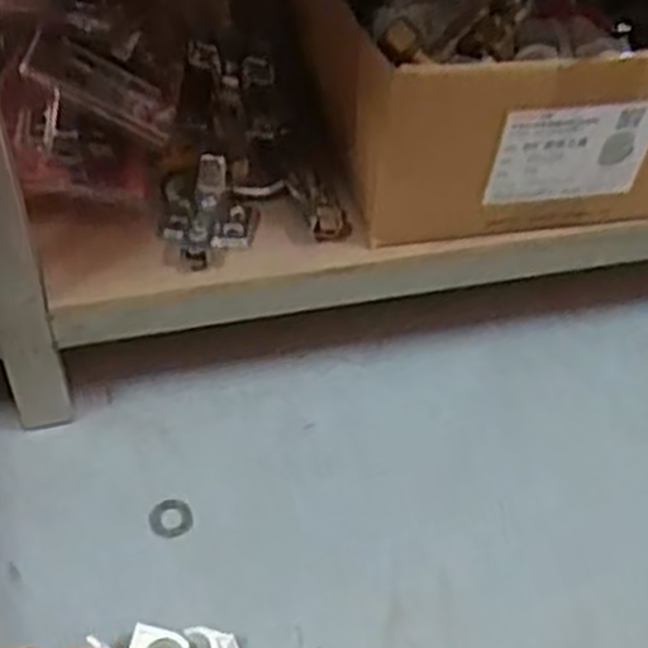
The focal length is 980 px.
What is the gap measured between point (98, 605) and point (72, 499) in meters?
0.070

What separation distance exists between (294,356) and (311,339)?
1.7 centimetres

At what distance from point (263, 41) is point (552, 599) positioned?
40.2cm

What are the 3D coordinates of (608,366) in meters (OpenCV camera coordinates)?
(0.188, 0.028, 0.653)

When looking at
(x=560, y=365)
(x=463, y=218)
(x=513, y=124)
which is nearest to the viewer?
(x=513, y=124)

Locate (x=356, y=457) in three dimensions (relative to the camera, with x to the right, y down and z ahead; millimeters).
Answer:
(20, 83, 609)

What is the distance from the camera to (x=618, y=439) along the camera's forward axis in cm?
61.5

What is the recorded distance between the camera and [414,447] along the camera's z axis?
24.02 inches

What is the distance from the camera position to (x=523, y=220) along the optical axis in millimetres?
576

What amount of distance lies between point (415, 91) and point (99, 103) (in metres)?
0.190

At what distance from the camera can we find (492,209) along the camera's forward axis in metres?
0.566

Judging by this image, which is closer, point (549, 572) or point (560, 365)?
point (549, 572)

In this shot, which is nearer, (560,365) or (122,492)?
(122,492)

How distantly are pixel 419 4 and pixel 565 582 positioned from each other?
0.330m

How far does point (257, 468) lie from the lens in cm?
60.1

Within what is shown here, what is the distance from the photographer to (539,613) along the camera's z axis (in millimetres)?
545

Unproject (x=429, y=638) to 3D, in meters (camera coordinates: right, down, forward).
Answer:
(0.059, 0.175, 0.539)

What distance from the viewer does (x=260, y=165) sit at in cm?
60.4

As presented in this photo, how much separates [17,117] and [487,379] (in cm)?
33.3

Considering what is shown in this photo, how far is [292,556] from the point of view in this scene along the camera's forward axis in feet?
1.862

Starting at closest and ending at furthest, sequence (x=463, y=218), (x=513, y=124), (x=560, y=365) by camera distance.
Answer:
(x=513, y=124)
(x=463, y=218)
(x=560, y=365)

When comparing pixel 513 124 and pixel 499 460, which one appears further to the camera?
pixel 499 460

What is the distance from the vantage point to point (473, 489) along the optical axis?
1.944 ft
